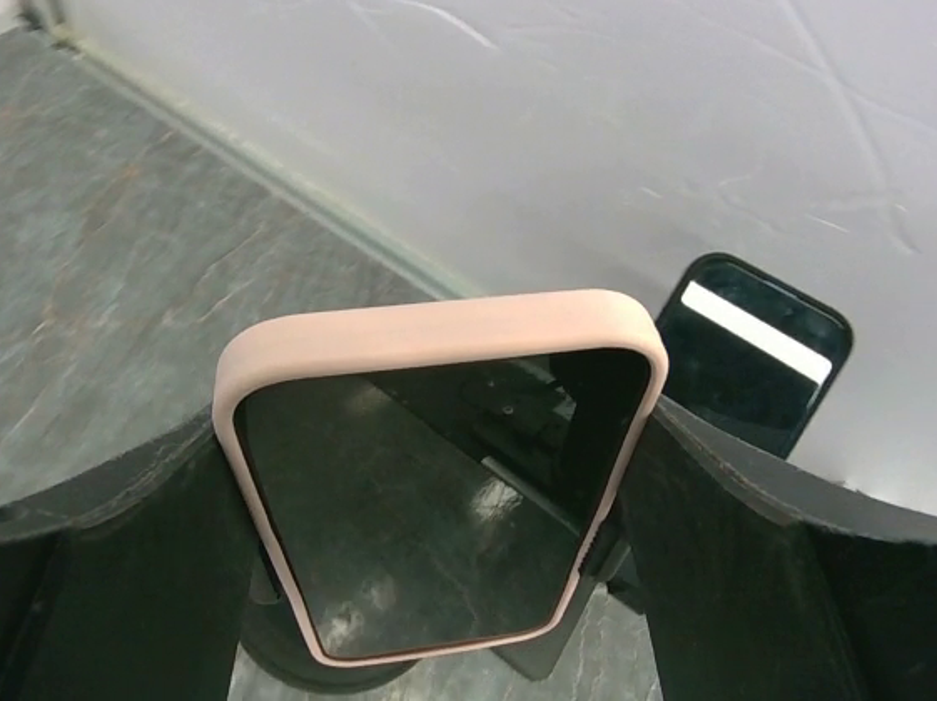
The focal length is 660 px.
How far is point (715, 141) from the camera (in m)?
0.326
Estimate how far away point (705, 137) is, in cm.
32.7
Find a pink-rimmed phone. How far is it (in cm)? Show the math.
Position in the image: (428, 454)
Endpoints: (245, 498), (626, 463)
Apparent size = sqrt((626 - 245)**2 + (498 - 463)**2) = 383 px
Physical size ~ 7.4 cm
Distance from the camera = focal length * physical size / apparent size = 660 * 7.4 / 383 = 12.8 cm
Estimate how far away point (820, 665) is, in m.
0.067
